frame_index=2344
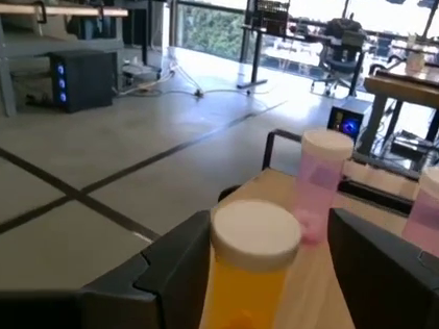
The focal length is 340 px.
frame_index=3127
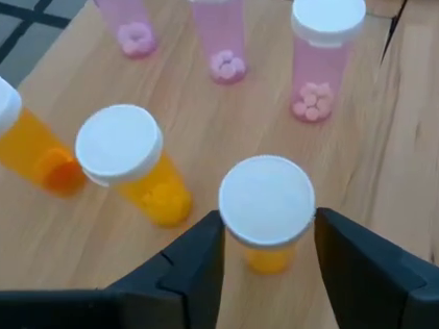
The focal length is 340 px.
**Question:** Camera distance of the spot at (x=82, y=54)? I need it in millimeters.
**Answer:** 212

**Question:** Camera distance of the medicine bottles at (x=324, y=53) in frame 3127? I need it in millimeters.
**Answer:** 126

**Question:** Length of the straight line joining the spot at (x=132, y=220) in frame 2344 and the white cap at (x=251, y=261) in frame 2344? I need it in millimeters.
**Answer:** 1705

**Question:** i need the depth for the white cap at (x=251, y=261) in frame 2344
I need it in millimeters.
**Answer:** 90

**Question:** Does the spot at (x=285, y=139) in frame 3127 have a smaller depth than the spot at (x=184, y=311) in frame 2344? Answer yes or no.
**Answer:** No.

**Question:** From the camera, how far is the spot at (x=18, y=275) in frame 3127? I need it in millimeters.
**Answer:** 155

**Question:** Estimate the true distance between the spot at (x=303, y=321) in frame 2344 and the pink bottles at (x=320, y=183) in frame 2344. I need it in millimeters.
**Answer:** 68

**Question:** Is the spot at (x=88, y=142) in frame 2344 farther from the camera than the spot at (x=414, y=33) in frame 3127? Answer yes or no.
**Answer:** Yes.

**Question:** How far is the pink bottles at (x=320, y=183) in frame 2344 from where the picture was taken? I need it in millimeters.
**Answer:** 175

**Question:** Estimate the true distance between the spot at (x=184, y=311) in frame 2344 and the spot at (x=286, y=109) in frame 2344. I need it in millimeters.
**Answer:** 3709

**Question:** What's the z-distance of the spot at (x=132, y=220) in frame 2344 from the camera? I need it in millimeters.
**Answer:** 1716

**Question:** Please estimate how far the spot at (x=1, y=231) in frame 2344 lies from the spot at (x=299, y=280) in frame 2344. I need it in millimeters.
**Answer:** 1754

